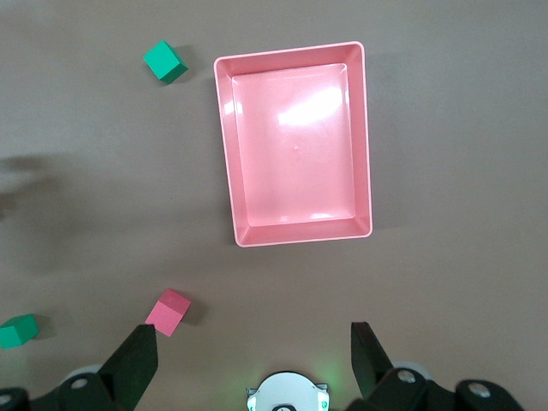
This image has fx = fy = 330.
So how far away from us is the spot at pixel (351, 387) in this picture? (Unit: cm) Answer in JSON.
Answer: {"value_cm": 75.6}
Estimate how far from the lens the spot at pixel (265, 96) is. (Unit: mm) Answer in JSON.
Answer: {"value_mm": 633}
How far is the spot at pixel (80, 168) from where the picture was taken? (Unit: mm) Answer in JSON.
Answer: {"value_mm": 680}
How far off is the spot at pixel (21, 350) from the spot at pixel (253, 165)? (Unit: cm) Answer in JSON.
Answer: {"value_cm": 71.0}
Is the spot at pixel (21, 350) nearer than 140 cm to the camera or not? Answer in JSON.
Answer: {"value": true}
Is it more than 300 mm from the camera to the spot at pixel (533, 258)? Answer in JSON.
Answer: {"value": true}
